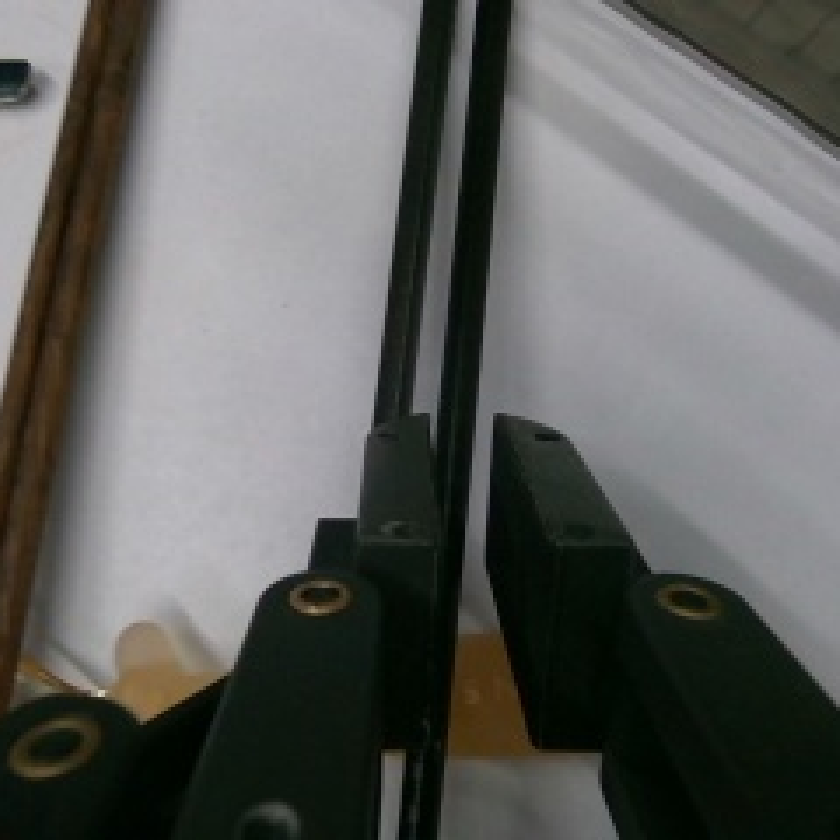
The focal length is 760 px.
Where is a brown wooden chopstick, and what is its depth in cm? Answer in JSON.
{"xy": [99, 103], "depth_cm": 15.4}
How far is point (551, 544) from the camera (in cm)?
6.9
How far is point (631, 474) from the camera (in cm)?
12.6
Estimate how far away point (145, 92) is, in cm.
16.3
